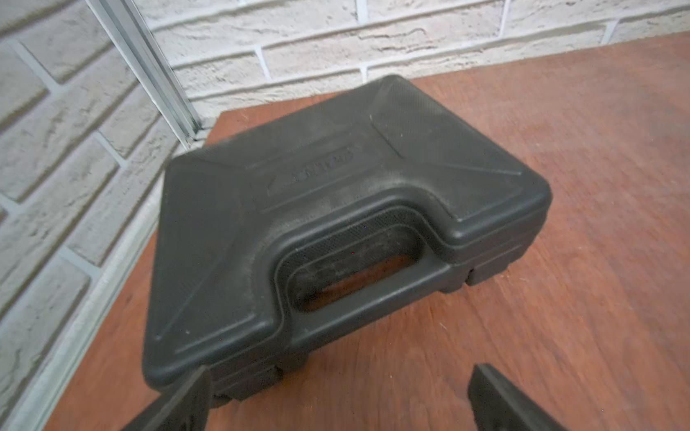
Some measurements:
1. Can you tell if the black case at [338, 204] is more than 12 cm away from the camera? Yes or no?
yes
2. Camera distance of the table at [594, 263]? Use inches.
about 7 in
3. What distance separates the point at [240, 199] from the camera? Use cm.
about 19 cm
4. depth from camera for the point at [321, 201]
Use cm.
about 18 cm
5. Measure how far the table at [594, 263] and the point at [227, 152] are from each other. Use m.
about 0.30 m
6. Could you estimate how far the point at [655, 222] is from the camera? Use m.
about 0.20 m
